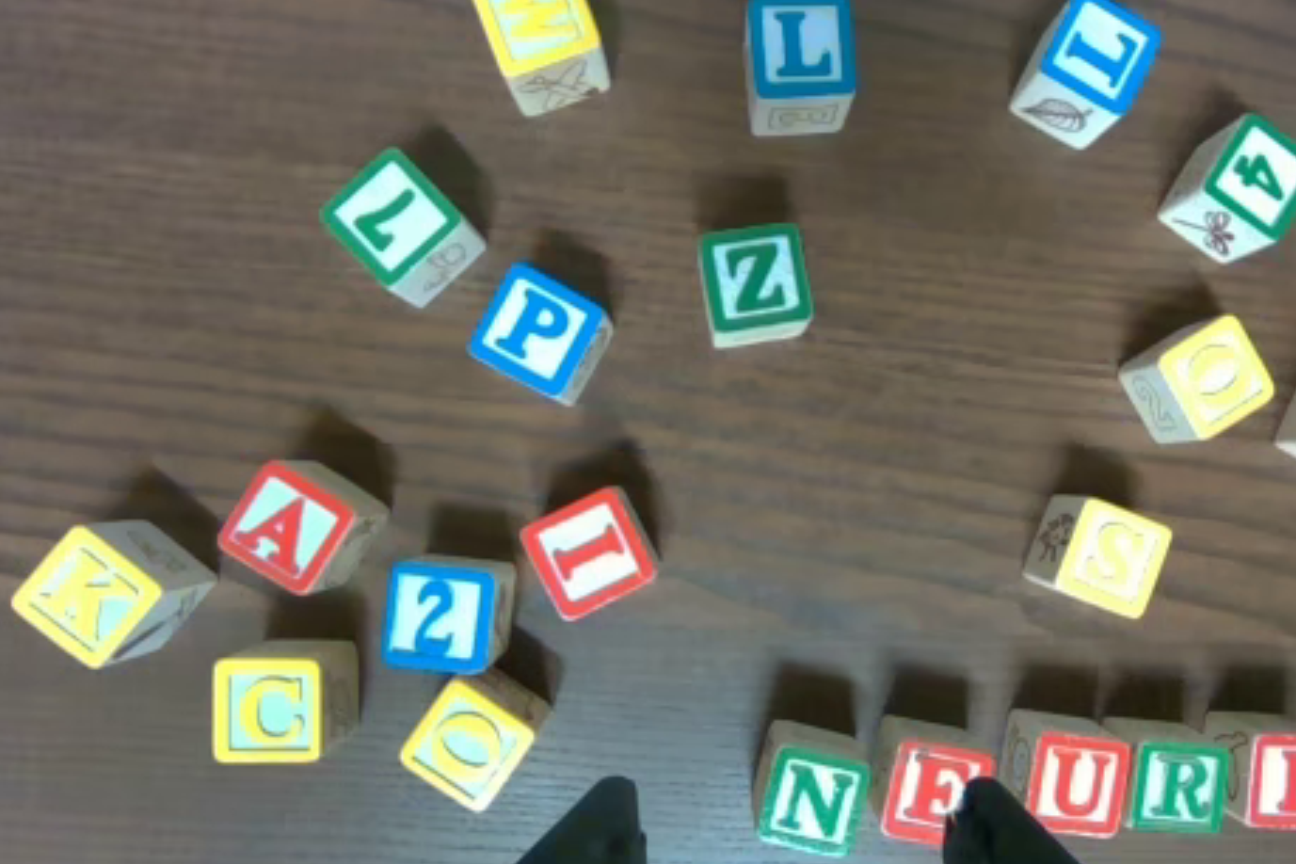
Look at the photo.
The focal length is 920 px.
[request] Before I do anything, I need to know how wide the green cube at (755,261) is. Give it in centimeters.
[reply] about 3.1 cm
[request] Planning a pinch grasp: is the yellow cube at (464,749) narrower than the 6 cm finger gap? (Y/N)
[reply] Y
